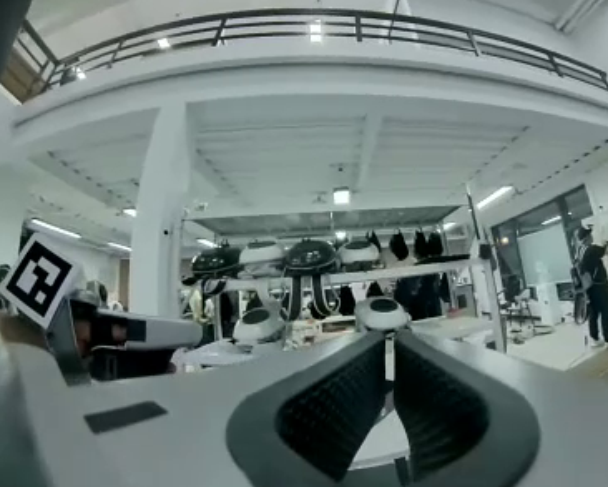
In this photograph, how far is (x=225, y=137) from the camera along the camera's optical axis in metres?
2.506

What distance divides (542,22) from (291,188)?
16.048 ft

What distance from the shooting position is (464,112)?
1.541 meters

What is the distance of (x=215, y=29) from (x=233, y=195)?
2.208 m

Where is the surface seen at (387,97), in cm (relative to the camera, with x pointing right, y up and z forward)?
(52.9, 102.0, 150.0)

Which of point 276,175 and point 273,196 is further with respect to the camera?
point 273,196

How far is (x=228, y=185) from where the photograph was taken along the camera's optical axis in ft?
11.815

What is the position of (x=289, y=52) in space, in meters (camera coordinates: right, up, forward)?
(-0.182, 1.300, 1.515)

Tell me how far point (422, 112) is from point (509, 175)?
2686 mm

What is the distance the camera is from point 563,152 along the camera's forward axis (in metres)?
2.100

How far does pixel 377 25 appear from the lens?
6.090ft

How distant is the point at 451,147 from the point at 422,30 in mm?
1350

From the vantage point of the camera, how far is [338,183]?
11.567 ft

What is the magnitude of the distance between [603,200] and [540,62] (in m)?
2.365

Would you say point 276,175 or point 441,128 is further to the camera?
point 276,175

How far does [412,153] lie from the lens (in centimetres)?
265.1

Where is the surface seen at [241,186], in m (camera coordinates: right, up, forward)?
(-0.918, 0.794, 3.725)

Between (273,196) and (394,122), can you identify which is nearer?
(394,122)

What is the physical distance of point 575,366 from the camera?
59.23 inches

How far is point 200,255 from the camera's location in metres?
1.683

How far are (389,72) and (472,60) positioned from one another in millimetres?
715
